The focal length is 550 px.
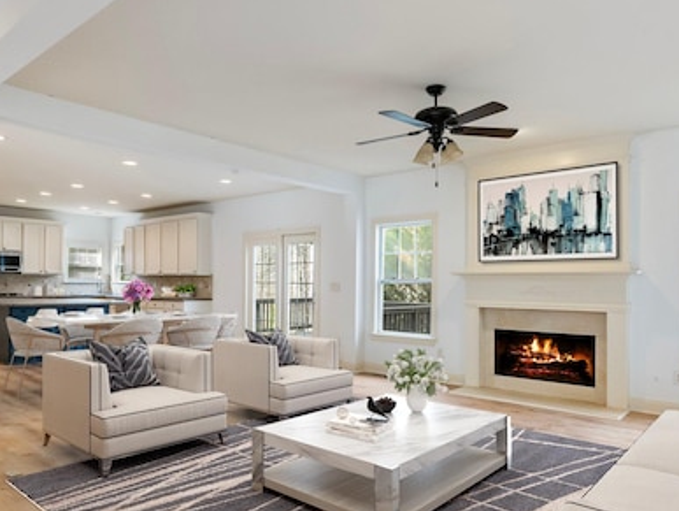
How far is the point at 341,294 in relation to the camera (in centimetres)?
763

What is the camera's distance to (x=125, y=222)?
11679 mm

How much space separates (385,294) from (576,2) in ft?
16.0

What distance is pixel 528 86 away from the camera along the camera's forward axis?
4.13 m

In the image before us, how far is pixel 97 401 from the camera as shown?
335 centimetres

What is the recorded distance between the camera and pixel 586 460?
3.79 meters

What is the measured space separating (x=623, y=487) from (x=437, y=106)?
2.91 metres

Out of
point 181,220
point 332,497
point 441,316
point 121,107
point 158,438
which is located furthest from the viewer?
point 181,220

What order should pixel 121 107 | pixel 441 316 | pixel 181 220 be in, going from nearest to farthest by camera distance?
pixel 121 107 < pixel 441 316 < pixel 181 220

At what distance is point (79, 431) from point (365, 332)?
4.52 metres

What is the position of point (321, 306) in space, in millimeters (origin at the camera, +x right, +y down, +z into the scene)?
(-266, 743, 7889)

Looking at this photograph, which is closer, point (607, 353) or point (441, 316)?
point (607, 353)

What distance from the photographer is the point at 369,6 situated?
114 inches

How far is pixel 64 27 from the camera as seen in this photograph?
252 centimetres

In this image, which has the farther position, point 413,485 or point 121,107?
point 121,107

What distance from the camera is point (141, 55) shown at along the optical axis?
3454 millimetres

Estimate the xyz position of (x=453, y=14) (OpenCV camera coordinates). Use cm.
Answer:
(60, -128, 302)

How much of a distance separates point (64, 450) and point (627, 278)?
512 centimetres

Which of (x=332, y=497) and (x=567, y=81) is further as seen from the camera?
(x=567, y=81)

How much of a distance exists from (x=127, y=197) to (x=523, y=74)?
727 cm

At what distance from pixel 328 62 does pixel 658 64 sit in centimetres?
215

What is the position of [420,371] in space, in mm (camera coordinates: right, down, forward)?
(501, 732, 3458)

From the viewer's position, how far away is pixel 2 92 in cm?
388
